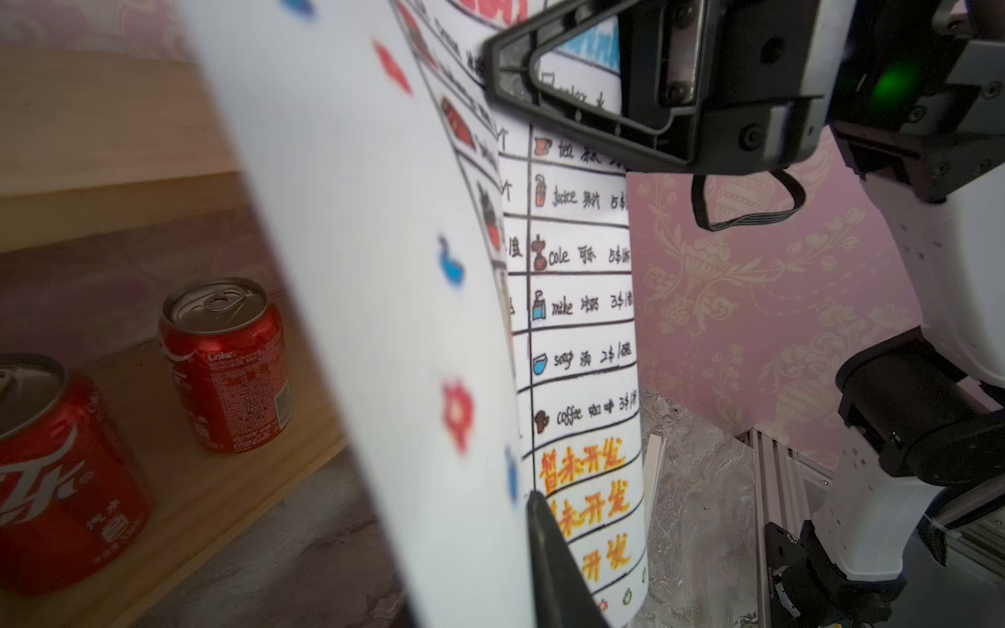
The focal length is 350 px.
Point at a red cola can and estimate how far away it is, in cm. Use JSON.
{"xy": [221, 325], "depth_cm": 21.2}
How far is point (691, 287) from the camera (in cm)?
71.4
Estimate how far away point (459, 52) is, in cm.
9.7
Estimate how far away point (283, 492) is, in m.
0.262
